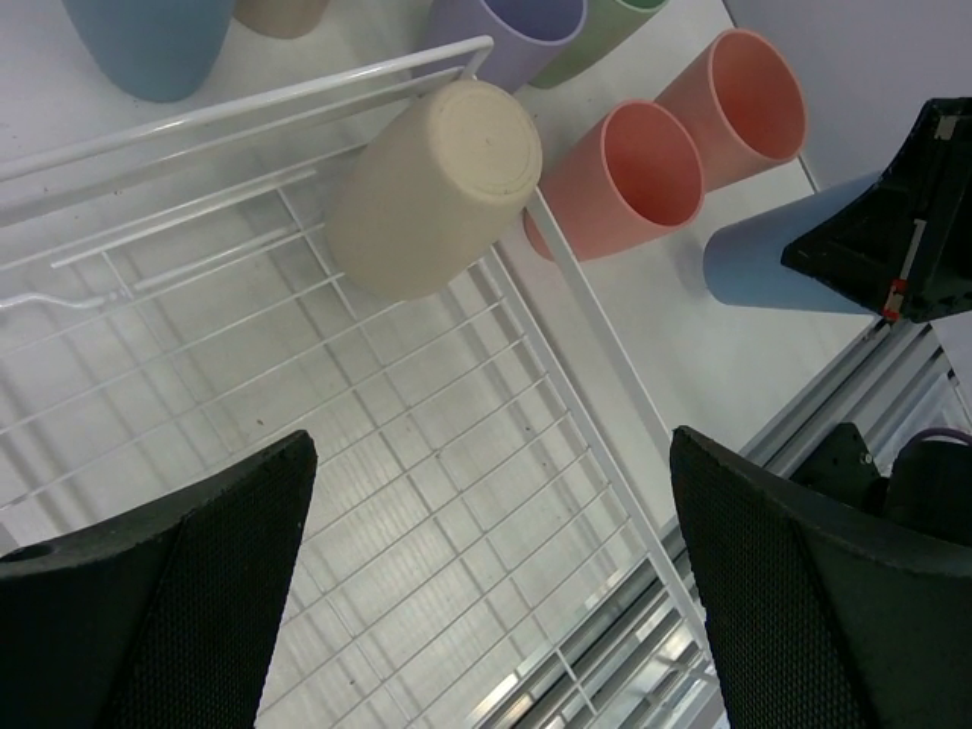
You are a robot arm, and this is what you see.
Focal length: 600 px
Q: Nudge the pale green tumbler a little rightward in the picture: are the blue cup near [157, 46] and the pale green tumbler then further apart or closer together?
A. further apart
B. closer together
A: A
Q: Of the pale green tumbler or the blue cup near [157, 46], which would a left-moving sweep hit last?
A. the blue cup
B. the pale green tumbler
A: A
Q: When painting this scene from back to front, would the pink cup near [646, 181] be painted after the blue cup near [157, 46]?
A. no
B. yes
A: A
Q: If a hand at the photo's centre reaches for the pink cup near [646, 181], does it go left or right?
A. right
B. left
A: A
